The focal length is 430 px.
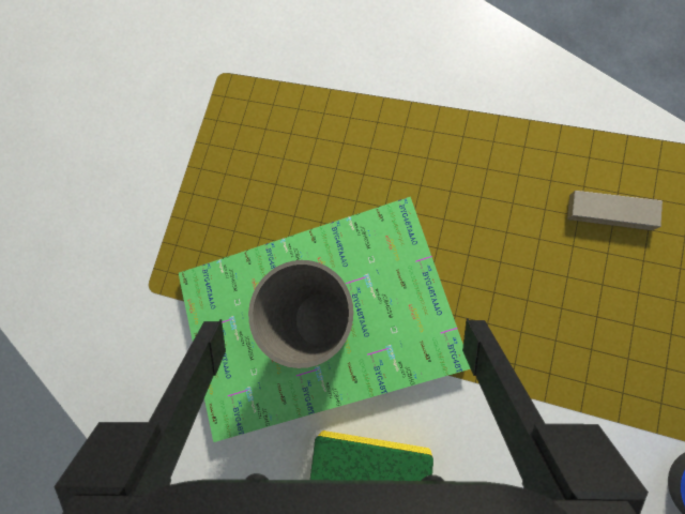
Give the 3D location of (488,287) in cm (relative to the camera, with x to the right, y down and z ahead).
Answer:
(12.0, 2.5, 36.4)

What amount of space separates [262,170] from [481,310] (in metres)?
0.233

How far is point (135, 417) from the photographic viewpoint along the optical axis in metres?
0.380

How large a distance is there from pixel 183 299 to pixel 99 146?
192 millimetres

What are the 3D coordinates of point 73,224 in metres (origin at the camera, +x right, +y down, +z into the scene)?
(-0.270, -0.033, 0.426)

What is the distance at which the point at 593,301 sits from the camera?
352 mm

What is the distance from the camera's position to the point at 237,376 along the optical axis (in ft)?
1.189

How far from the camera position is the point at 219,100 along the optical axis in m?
0.432

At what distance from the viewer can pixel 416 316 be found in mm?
354

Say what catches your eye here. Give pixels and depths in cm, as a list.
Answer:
- block (614, 210): 35.1 cm
- book (380, 341): 35.3 cm
- cup (301, 314): 36.2 cm
- sponge (367, 458): 32.3 cm

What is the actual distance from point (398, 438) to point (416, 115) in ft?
0.924

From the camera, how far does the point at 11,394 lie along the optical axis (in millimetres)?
1055

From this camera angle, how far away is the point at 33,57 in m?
0.474

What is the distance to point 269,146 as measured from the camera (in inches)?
16.33
